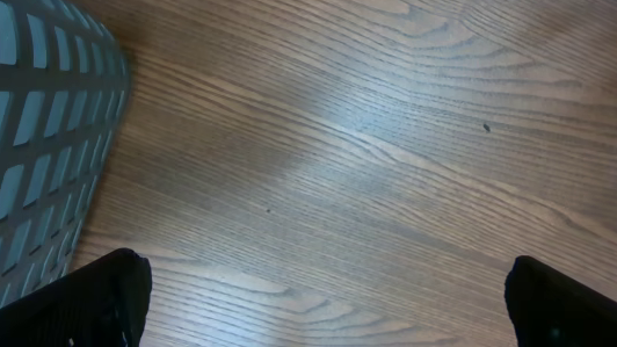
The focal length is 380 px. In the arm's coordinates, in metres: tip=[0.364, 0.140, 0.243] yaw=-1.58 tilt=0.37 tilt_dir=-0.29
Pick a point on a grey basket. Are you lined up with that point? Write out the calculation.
Grey basket: at (41, 79)
Where the gripper would land: (294, 149)
Gap right in the picture ≈ -0.115 m
Gap up in the picture ≈ 0.051 m
Picture right, in the arm's axes = (cos(yaw), sin(yaw)) = (cos(-1.58), sin(-1.58)) = (-0.009, -1.000)
Picture up, in the arm's axes = (-sin(yaw), cos(yaw)) = (1.000, -0.009)
Move = gap right * picture right + gap up * picture up = -0.115 * (-0.009, -1.000) + 0.051 * (1.000, -0.009) = (0.052, 0.115) m
Goal = tip + move = (0.364, 0.140) + (0.052, 0.115) = (0.416, 0.255) m
Length of the move = sqrt(0.052^2 + 0.115^2) = 0.126 m
Lined up (within 0.02 m)? 0.126 >= 0.02, so no
